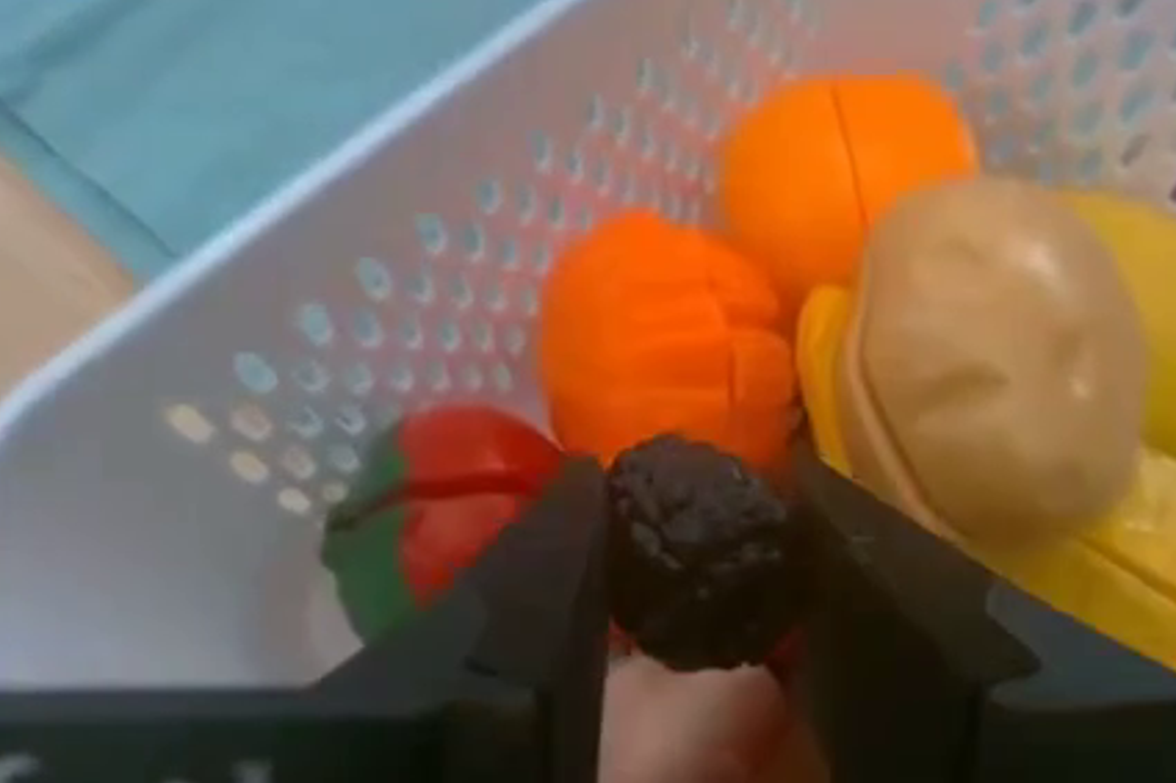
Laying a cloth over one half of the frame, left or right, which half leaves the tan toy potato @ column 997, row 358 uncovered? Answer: left
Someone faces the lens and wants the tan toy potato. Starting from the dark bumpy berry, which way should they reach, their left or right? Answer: left
